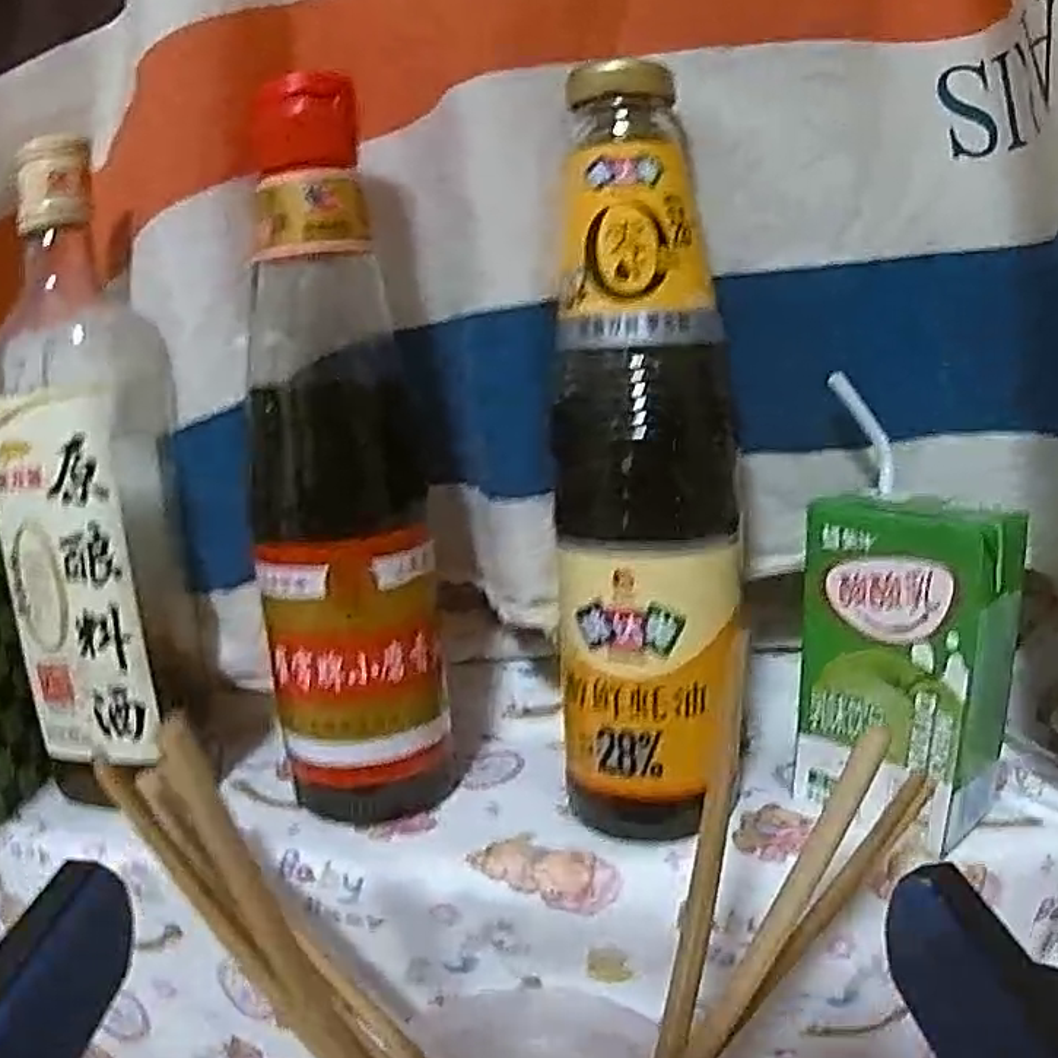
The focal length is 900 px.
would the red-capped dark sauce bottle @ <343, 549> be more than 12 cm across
Nope
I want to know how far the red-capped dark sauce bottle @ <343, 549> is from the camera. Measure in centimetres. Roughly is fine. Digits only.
28
